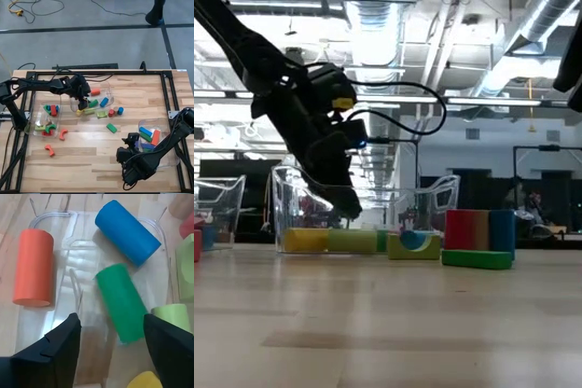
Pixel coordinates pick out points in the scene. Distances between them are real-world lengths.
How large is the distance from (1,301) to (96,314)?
8.9 cm

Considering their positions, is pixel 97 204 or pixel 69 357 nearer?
pixel 69 357

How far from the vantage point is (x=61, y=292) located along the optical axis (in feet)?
0.549

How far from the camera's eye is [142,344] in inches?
6.39

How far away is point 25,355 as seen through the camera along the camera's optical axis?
58 mm

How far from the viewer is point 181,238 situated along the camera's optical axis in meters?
0.199

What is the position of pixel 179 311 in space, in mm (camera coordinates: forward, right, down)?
(143, 67, 17)

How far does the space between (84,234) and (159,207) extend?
98 mm

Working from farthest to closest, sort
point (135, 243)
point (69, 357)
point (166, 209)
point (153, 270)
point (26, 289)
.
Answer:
point (166, 209), point (153, 270), point (135, 243), point (26, 289), point (69, 357)

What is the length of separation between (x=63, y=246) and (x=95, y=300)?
0.065 m

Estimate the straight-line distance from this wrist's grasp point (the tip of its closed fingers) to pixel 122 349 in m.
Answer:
0.061

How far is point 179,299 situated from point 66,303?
0.114 m

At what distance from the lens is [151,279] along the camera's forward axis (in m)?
0.182

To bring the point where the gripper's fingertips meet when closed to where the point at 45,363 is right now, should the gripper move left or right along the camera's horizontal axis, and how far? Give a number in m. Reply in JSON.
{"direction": "left", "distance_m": 0.025}

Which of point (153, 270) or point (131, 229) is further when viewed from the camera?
point (153, 270)

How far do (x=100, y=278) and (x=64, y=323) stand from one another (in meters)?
0.073

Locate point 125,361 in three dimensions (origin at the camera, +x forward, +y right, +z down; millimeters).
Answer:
(157, 26, 64)

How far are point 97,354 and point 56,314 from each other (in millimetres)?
51

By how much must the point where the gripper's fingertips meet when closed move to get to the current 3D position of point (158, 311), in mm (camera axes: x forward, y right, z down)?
(39, 43, -2)

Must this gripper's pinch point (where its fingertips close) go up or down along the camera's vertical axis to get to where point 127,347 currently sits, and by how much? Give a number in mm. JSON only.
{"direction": "down", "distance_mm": 32}

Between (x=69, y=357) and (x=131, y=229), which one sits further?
(x=131, y=229)

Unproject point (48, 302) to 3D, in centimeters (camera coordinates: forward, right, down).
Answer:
(14.1, -4.0, 0.9)

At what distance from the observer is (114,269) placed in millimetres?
149

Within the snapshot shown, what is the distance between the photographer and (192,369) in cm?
6.1

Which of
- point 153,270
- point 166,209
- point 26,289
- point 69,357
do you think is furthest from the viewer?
point 166,209

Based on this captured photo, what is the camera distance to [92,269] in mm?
177

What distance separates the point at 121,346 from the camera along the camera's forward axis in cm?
16.0
